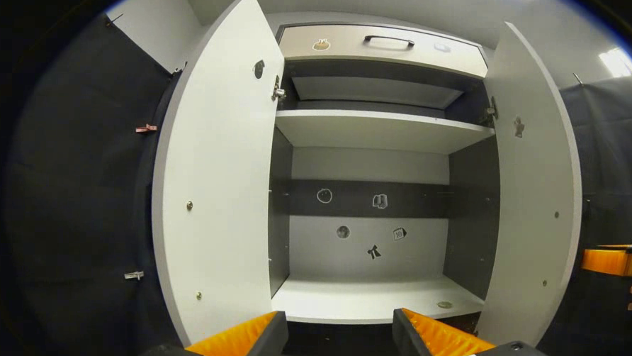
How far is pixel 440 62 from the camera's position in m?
0.41

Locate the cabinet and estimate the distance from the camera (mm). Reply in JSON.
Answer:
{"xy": [376, 182], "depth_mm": 638}

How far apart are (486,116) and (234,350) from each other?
61.2 centimetres

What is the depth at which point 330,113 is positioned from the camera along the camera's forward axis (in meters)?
0.45

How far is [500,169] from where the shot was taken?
14.02 inches

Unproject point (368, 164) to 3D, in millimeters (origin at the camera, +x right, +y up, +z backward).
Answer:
(151, 48, -651)

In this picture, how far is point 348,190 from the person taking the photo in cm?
64.1

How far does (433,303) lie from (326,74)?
2.229 ft

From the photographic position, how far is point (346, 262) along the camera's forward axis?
1.981 feet

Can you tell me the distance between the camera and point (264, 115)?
37.9 cm

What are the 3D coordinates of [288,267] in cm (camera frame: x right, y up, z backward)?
(-8.6, -28.9, -60.2)

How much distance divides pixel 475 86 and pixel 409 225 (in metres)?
0.49

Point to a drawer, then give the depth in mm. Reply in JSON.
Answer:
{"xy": [383, 47], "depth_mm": 436}

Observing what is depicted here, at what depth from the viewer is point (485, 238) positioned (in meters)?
0.38

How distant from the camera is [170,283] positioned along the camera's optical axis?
0.462 ft

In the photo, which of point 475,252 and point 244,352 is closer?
point 244,352

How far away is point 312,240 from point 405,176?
348mm

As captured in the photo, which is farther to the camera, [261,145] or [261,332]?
[261,145]

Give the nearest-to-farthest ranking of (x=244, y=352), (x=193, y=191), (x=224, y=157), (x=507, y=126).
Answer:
(x=244, y=352) < (x=193, y=191) < (x=224, y=157) < (x=507, y=126)
